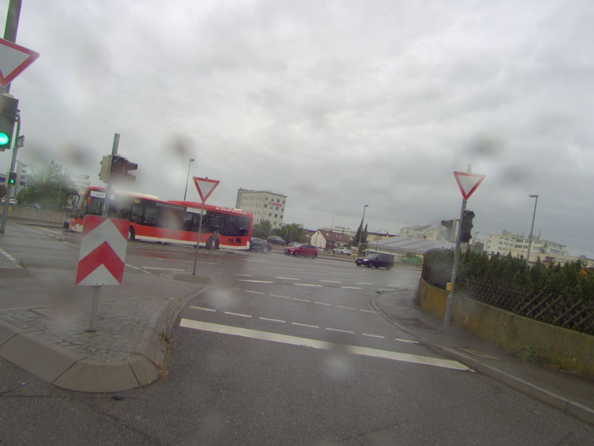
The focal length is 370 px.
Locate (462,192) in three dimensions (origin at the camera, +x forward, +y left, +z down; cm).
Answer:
(987, -442, -77)

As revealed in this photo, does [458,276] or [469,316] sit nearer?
[469,316]

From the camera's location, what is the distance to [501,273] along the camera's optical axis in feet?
29.7

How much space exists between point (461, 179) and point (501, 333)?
3.90m

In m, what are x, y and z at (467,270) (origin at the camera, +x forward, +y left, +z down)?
(10.37, -4.80, 1.30)

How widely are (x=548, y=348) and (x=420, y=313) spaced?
5.16 meters

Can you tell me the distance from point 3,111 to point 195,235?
1985 centimetres

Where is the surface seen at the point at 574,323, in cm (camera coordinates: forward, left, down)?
(699, -526, 183)

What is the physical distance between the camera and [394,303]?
45.1ft

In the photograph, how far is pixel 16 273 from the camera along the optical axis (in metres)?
7.44

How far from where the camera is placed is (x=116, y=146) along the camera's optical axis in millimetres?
8194

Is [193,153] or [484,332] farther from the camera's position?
[193,153]

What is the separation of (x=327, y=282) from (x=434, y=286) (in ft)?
20.6

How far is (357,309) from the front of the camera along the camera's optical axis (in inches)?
436

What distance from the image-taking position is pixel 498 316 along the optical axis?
8.38 metres

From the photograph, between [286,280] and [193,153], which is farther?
[286,280]

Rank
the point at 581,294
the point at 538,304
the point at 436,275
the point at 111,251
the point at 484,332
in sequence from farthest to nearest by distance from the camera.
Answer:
the point at 436,275 > the point at 484,332 > the point at 538,304 > the point at 581,294 > the point at 111,251

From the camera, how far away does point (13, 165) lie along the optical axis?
1694 centimetres

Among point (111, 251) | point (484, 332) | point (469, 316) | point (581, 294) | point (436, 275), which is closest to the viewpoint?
point (111, 251)

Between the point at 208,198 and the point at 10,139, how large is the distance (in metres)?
5.63

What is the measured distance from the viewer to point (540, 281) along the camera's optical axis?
7609mm

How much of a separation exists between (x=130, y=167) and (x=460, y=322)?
9226mm

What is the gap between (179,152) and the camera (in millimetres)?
10957
